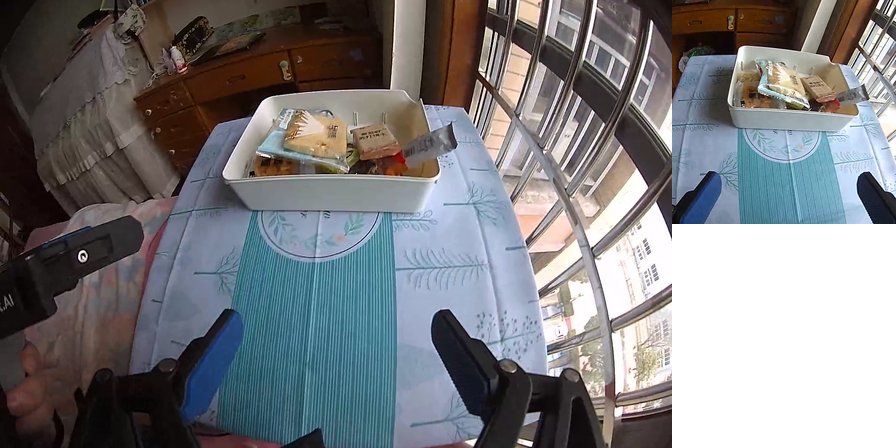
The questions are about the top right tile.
At what distance from the camera does the thin silver stick pack near column 852, row 97 appear? Use inches. Answer in a sentence. Answer: Its depth is about 16 inches.
At what distance from the camera does the box near column 788, row 119 appear? Use inches. Answer in a sentence. Answer: Its depth is about 15 inches.
At what distance from the camera does the small brown square biscuit pack near column 817, row 88 appear? Use inches. Answer in a sentence. Answer: Its depth is about 17 inches.
At what distance from the camera does the spot at pixel column 836, row 177 appear? Use inches. Answer in a sentence. Answer: Its depth is about 14 inches.
